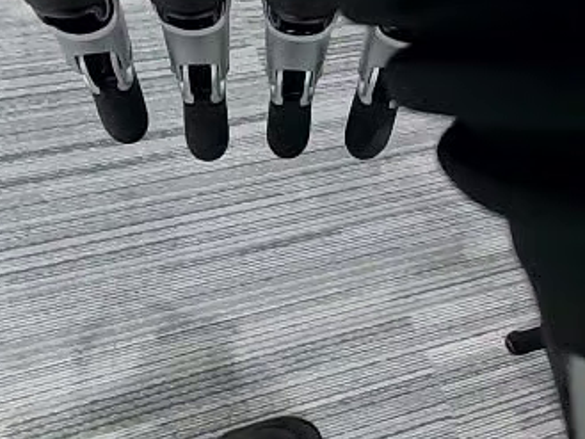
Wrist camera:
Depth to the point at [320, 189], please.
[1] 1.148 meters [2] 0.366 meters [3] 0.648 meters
3
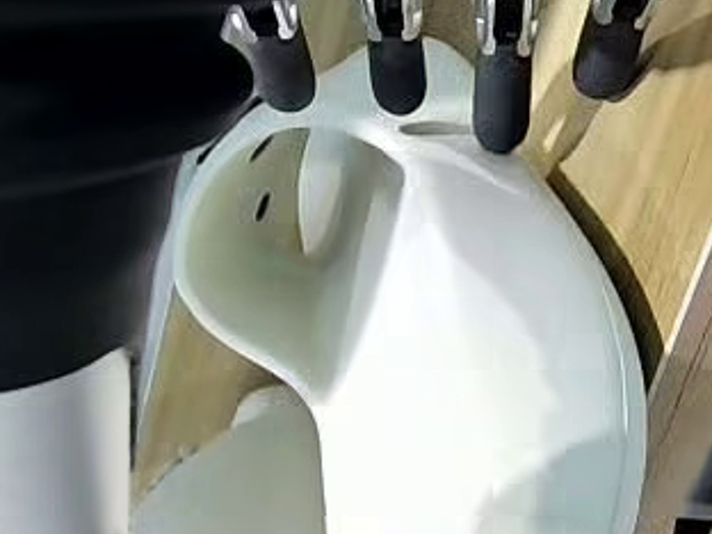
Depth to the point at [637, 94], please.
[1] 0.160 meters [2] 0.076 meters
1
